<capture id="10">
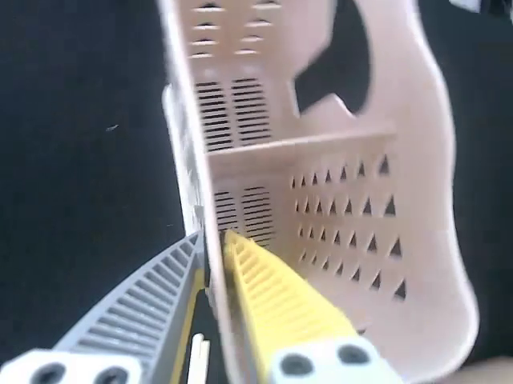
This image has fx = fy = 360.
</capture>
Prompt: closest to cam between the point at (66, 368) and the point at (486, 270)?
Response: The point at (66, 368).

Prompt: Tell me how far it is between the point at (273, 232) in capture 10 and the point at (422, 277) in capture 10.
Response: 112 mm.

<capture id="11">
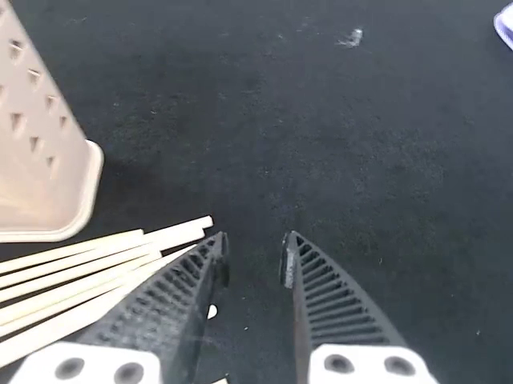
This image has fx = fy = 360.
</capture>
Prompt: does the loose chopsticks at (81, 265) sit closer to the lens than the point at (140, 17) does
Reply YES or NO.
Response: YES.

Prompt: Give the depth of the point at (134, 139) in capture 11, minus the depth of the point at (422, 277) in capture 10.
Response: 92 mm.

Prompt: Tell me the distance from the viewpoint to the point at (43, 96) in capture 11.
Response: 178 mm.

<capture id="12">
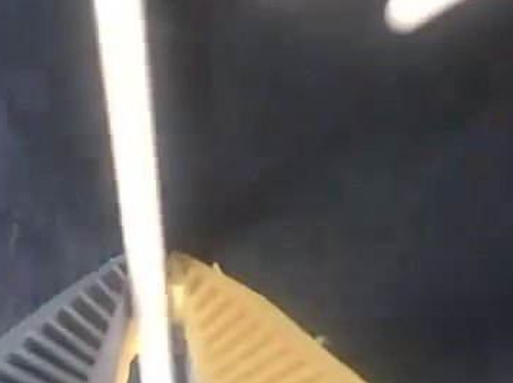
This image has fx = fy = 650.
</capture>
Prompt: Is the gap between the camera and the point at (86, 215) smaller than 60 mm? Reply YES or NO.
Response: NO.

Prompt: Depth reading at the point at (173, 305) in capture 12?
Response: 120 mm.

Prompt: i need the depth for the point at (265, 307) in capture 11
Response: 192 mm.

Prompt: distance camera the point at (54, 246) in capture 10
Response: 237 mm.

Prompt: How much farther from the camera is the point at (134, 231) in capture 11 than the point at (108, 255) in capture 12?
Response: 85 mm.

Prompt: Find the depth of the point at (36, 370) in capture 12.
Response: 94 mm.

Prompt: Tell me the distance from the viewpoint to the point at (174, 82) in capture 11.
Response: 267 mm.

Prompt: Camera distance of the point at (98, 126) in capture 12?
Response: 110 mm.

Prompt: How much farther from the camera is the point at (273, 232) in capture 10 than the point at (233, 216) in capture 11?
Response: 34 mm.

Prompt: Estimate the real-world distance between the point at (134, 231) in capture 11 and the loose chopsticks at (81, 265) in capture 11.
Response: 34 mm.

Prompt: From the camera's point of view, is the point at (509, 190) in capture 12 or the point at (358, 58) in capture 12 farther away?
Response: The point at (509, 190) in capture 12.

